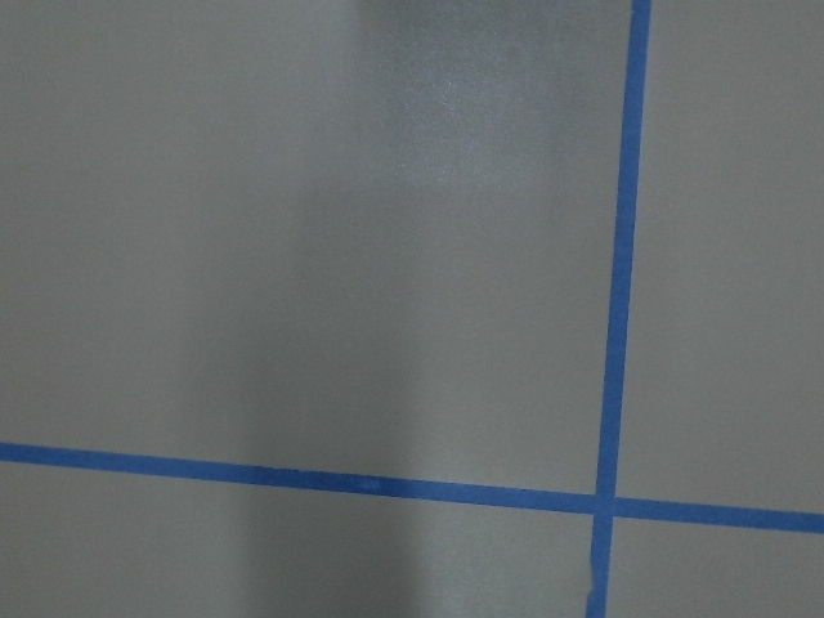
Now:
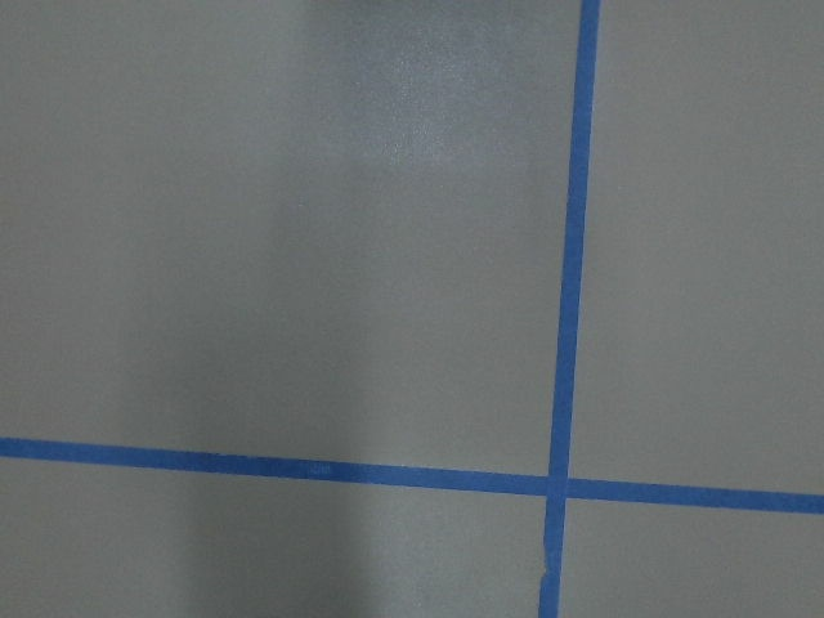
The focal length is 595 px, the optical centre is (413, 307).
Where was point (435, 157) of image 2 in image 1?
[483, 177]
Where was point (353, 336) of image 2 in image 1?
[401, 354]
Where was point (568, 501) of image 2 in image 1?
[615, 520]
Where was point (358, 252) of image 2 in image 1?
[406, 272]
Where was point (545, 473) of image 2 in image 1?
[592, 491]
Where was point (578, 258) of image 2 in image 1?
[627, 277]
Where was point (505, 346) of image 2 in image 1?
[552, 365]
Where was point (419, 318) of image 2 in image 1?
[466, 337]
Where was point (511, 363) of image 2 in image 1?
[559, 382]
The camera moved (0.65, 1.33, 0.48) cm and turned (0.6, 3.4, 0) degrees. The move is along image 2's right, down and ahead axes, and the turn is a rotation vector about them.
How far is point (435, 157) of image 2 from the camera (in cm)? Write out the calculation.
Match in image 1: (483, 177)
Lens distortion: small
Corrected for the turn = (483, 177) rotated by (-0.6, -3.4, 0) degrees = (447, 184)
Parallax in y = 184 − 157 = 27 px
Pixels from centre = 184 − 307 = -123 px
Depth = (focal length × move down − pixels from centre × move ahead) / parallax = (595 × 1.33 − (-123) × 0.48) / 27 = (791.35 − (-59.04)) / 27 = 850.39 / 27 = 31.5 cm
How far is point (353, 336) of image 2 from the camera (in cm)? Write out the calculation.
Match in image 1: (401, 354)
Lens distortion: small
Corrected for the turn = (401, 354) rotated by (-0.6, -3.4, 0) degrees = (366, 360)
Parallax in y = 360 − 336 = 24 px
Pixels from centre = 360 − 307 = 53 px
Depth = (focal length × move down − pixels from centre × move ahead) / parallax = (595 × 1.33 − 53 × 0.48) / 24 = (791.35 − 25.44) / 24 = 765.91 / 24 = 31.9 cm
